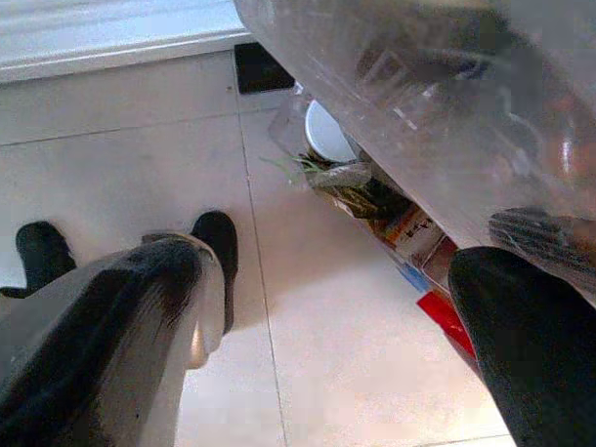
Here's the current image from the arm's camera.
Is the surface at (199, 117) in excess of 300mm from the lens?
Yep.
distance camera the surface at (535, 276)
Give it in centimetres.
The camera is 7.6cm from the surface at (535, 276).
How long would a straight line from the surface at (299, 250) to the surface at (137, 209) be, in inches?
They're about 10.5in apart.
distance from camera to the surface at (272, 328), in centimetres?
64.9cm or so.
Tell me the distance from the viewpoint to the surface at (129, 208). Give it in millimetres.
The surface at (129, 208) sits about 623mm away.
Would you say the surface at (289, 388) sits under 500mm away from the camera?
Nope.
